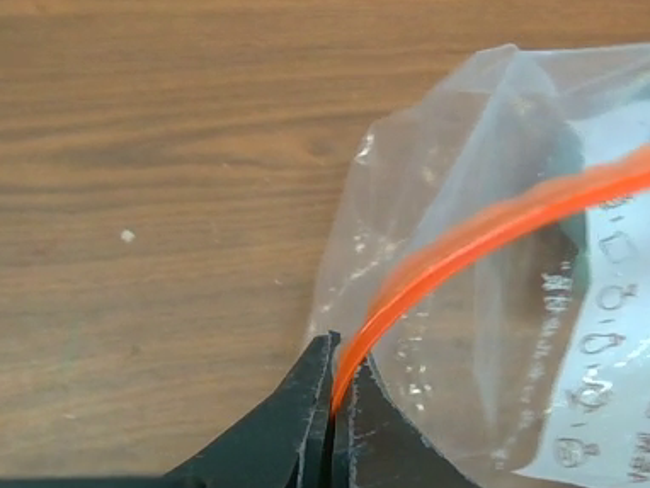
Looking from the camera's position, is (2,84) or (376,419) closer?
(376,419)

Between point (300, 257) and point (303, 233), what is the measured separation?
0.048ft

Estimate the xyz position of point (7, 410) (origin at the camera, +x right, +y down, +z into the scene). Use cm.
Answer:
(-16.2, 8.6, 35.2)

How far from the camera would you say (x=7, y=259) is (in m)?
0.371

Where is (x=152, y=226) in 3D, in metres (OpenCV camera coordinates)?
(-0.097, -0.010, 0.384)

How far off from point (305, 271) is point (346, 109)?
107 mm

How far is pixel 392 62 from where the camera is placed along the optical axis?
1.406ft

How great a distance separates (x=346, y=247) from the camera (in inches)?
15.40

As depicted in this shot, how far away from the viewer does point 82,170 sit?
0.388 m

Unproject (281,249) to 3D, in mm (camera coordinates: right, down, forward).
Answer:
(-25, 3, 388)

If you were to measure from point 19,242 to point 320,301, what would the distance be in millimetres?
168

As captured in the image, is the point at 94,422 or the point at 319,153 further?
the point at 319,153

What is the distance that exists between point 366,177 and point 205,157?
0.317ft

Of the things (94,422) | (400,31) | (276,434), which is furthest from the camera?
(400,31)

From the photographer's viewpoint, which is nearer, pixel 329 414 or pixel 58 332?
pixel 329 414

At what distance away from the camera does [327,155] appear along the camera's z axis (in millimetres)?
407

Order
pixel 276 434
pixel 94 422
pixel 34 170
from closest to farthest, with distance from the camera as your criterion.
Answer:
1. pixel 276 434
2. pixel 94 422
3. pixel 34 170

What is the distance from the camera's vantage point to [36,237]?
376 millimetres

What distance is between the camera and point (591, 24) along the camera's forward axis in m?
0.454

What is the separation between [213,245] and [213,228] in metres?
0.010

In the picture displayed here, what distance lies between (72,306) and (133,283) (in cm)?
3.4

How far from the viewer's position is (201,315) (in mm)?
374

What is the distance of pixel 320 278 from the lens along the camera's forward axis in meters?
0.386
